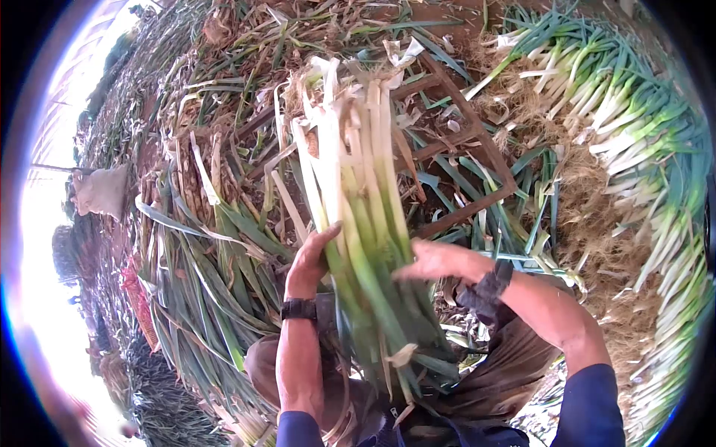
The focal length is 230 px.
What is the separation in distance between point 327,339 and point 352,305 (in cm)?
16.3

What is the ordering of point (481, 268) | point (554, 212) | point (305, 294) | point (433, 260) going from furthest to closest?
point (554, 212)
point (305, 294)
point (433, 260)
point (481, 268)

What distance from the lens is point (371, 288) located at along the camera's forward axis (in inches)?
15.43

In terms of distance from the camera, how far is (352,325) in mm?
417

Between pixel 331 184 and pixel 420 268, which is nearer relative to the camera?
pixel 420 268

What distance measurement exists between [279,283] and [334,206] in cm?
23.1

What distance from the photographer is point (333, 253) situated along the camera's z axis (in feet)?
1.415

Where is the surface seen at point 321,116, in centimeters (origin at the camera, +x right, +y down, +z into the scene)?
(-11.2, -23.8, 44.2)

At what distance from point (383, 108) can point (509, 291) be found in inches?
18.33

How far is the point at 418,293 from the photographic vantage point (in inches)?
16.46

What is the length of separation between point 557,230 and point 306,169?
0.925 meters

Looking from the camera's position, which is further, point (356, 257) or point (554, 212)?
point (554, 212)

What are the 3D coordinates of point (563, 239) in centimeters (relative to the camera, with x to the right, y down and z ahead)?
(77.1, 5.1, 69.4)

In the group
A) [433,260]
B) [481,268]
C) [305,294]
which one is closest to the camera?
[481,268]

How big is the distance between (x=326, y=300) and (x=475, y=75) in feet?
3.371

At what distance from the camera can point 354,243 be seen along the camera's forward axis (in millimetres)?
431

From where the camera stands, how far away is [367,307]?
0.396 metres

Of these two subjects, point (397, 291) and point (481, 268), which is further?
point (397, 291)

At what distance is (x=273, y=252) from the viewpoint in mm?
510

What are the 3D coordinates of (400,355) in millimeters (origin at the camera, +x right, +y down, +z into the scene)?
(43, 208, 327)

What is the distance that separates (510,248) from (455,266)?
0.506 meters

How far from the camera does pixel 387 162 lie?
0.476 meters

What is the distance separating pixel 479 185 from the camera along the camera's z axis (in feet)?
2.540
